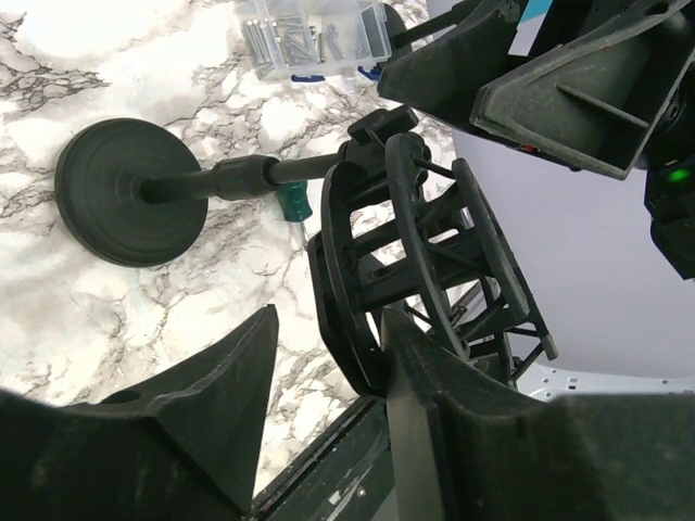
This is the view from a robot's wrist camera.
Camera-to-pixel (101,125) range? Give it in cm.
Approximately 29.8 centimetres.

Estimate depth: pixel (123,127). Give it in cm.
That's 30.8 centimetres.

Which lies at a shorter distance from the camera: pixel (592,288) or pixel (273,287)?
Pixel (273,287) is closer to the camera.

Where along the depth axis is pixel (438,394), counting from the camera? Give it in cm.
Somewhere near 7.4 centimetres.

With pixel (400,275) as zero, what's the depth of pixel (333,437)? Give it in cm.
35.4 centimetres behind.

